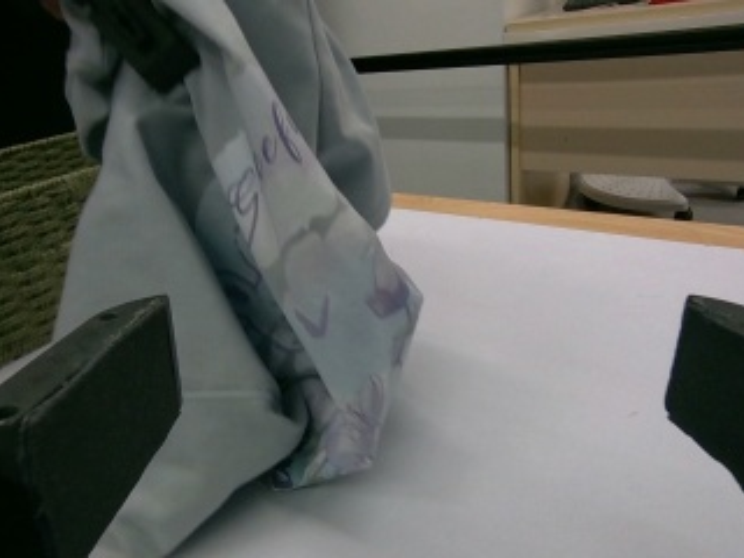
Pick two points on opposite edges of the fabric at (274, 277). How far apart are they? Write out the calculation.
Actual span ≈ 14.2 cm
Edge pixels: (68, 277), (405, 277)
Apparent span = 405 − 68 = 337 px
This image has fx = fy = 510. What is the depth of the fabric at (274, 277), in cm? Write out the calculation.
Distance from the camera = focal length × actual span / apparent span = 510 × 14.2 / 337 = 21.5 cm
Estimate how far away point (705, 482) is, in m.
0.222
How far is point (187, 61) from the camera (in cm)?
18.5
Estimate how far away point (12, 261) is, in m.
0.380
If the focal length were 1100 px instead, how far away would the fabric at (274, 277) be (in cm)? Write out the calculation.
Distance from the camera = focal length × actual span / apparent span = 1100 × 14.2 / 337 = 46.4 cm
